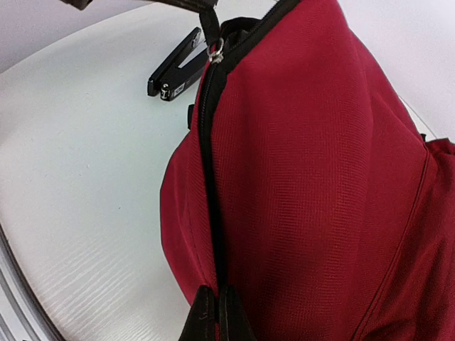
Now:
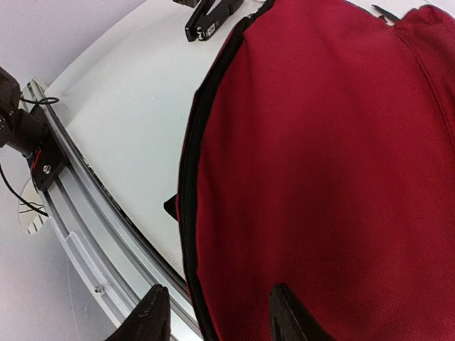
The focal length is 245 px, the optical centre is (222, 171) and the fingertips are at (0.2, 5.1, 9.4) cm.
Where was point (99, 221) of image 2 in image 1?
[10, 306]
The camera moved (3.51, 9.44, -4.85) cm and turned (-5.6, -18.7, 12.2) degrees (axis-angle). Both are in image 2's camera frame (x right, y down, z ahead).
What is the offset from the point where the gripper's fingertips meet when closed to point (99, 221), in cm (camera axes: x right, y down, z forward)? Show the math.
In image 1: (10, 306)
Lens distortion: too large to triangulate
Depth ~ 26.9 cm
Right of the camera ~ -15.0 cm
Down from the camera ~ 6.1 cm
From the fingertips = (right, down, depth) - fingertips = (-15.0, 6.1, 26.9) - (0.2, 5.1, 9.4) = (-15.2, 1.0, 17.5) cm
Between the fingers? no
